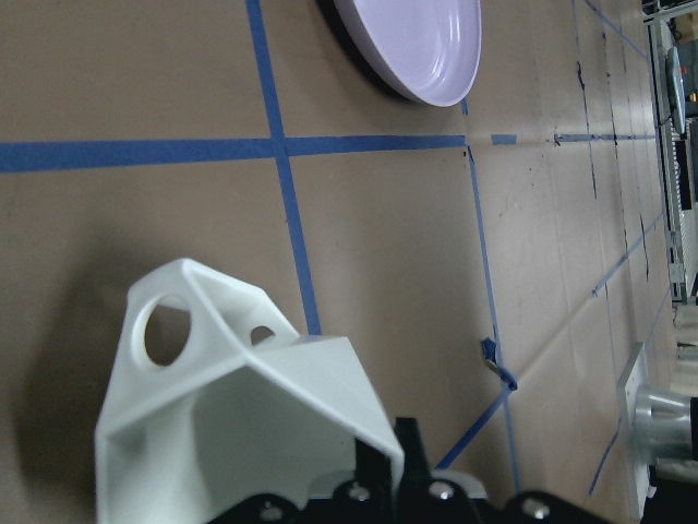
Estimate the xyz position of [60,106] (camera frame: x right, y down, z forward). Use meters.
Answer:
(-0.115, -0.061, 0.198)

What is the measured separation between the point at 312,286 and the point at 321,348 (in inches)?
4.68

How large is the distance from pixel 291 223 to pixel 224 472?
0.465 feet

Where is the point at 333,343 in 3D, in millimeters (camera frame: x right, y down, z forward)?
(-8, 32, 199)

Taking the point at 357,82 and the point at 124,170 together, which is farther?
the point at 357,82

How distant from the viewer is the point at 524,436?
0.550m

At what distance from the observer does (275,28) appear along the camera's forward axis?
0.287 m

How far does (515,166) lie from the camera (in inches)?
22.01

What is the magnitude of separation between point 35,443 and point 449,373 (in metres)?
0.316

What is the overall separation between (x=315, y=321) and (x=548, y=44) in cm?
55.4

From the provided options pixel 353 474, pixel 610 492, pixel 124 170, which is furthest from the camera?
pixel 610 492

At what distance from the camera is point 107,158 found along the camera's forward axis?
21.2cm

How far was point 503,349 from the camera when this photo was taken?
0.517 meters

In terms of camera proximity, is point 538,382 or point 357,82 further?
point 538,382

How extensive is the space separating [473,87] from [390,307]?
249mm

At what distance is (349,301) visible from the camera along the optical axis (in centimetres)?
33.1

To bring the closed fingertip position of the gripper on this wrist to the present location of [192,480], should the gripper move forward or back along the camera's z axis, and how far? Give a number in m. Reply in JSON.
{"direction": "forward", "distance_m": 0.027}

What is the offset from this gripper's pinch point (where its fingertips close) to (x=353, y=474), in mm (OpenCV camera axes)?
(-12, -5, -33)

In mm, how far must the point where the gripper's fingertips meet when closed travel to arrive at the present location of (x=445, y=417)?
279

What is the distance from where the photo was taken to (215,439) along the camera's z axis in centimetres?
19.7

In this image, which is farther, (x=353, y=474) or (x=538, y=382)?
(x=538, y=382)

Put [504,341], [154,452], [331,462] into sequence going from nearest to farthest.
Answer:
[154,452] → [331,462] → [504,341]

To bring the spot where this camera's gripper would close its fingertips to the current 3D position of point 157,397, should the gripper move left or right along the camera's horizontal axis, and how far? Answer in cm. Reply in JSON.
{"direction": "left", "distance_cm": 7.1}

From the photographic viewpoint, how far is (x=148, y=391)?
15.6 centimetres

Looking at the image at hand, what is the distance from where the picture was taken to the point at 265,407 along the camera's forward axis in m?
0.201

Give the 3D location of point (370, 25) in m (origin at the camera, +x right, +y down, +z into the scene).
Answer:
(0.012, -0.164, 0.351)

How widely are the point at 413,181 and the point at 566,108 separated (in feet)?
1.432
